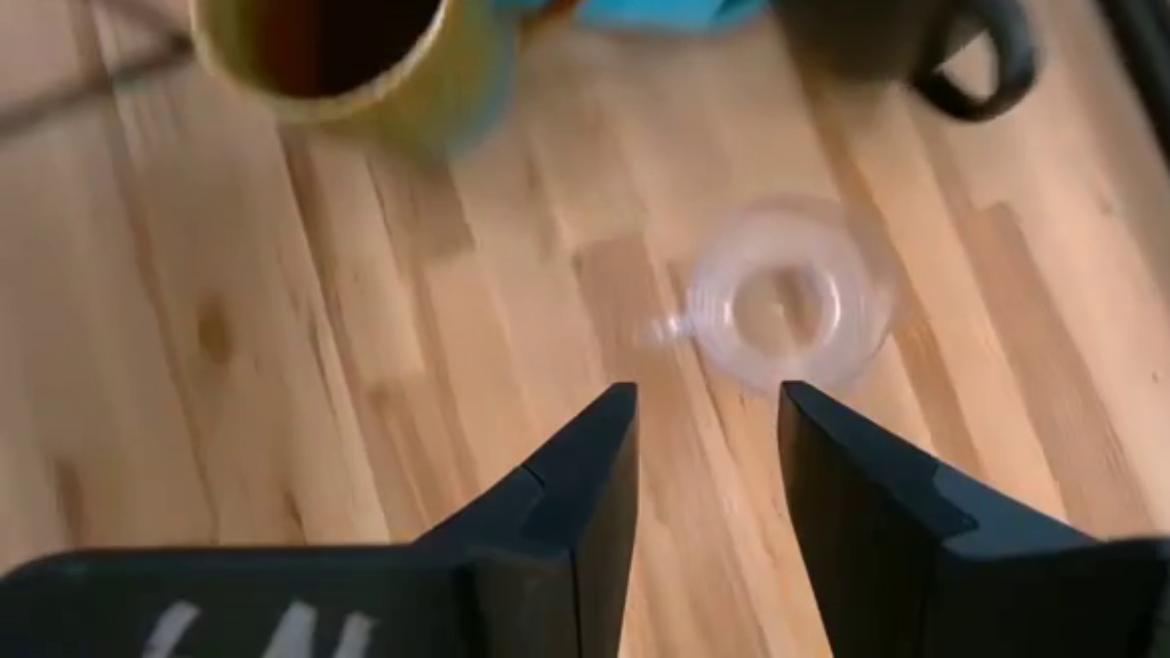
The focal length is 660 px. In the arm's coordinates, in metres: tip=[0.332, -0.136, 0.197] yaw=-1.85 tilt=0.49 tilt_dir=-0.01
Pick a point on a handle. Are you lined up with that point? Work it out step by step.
Handle: at (992, 3)
Spot straight below the gripper: (737, 382)
Error right in the image ≈ 0.090 m
Error up in the image ≈ 0.133 m
Image right, in the arm's axes = (cos(yaw), sin(yaw)) = (cos(-1.85), sin(-1.85)) = (-0.276, -0.961)
Image up, in the arm's axes = (-sin(yaw), cos(yaw)) = (0.961, -0.276)
Move = error right × image right + error up × image up = 0.090 × (-0.276, -0.961) + 0.133 × (0.961, -0.276) = (0.103, -0.123) m
Target = tip + move = (0.332, -0.136) + (0.103, -0.123) = (0.435, -0.259) m
Distance to move = √(0.103² + (-0.123)²) = 0.160 m
Lined up (within 0.02 m)? 0.160 ≥ 0.02, so no
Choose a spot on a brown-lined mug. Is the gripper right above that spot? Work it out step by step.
Brown-lined mug: at (356, 27)
Spot straight below the gripper: (737, 382)
Error right in the image ≈ -0.171 m
Error up in the image ≈ 0.161 m
Image right, in the arm's axes = (cos(yaw), sin(yaw)) = (cos(-1.85), sin(-1.85)) = (-0.276, -0.961)
Image up, in the arm's axes = (-sin(yaw), cos(yaw)) = (0.961, -0.276)
Move = error right × image right + error up × image up = -0.171 × (-0.276, -0.961) + 0.161 × (0.961, -0.276) = (0.202, 0.120) m
Target = tip + move = (0.332, -0.136) + (0.202, 0.120) = (0.534, -0.016) m
Distance to move = √(0.202² + 0.120²) = 0.235 m
Lined up (within 0.02 m)? 0.235 ≥ 0.02, so no
